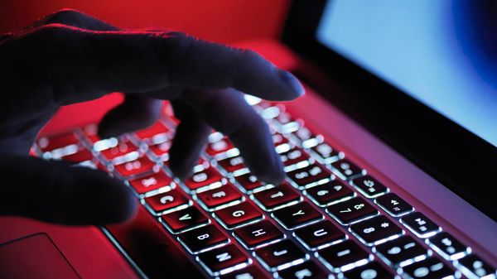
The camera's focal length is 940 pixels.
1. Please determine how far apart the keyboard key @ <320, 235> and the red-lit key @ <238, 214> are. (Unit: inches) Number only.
1.4
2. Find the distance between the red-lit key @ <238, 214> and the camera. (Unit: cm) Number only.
39.0
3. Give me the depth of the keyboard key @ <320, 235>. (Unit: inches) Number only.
14.9
